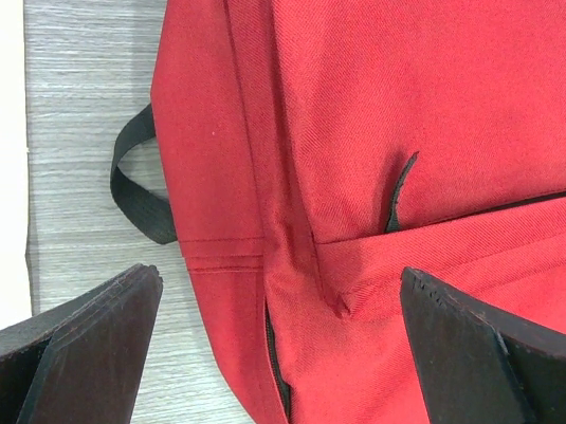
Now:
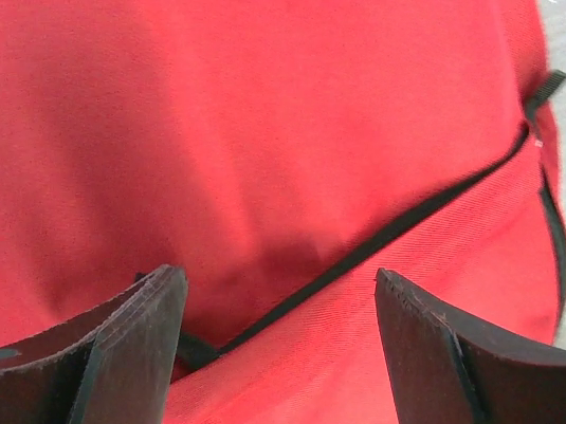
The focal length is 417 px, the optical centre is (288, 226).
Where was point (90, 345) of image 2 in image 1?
on the gripper
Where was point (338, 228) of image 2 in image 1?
[488, 185]
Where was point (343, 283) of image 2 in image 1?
[489, 218]
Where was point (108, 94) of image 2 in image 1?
[380, 33]
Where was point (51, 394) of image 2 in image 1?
on the gripper
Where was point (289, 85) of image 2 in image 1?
[480, 72]
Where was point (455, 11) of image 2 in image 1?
out of view
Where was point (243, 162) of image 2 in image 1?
[439, 110]
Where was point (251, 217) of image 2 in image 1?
[434, 149]
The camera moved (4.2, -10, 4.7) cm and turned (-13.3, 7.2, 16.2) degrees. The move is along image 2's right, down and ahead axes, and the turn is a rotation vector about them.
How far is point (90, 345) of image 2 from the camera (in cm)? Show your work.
Same point in image 1: it moves with the camera, so can't triangulate
Depth by eye: about 7.9 cm
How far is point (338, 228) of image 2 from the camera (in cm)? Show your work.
Same point in image 1: (488, 185)
Lens distortion: small
With the camera's turn undone = (488, 185) rotated by (13.3, -7.2, -16.2) degrees = (405, 40)
Shift in y = 40 - 228 = -188 px
Pixels from centre = 40 - 226 = -186 px
Depth = (focal length * move down - pixels from centre * move ahead) / shift = (417 * (-10) - (-186) * 4.7) / (-188) = (-4170 - (-874.2)) / (-188) = -3295.8 / (-188) = 17.5 cm
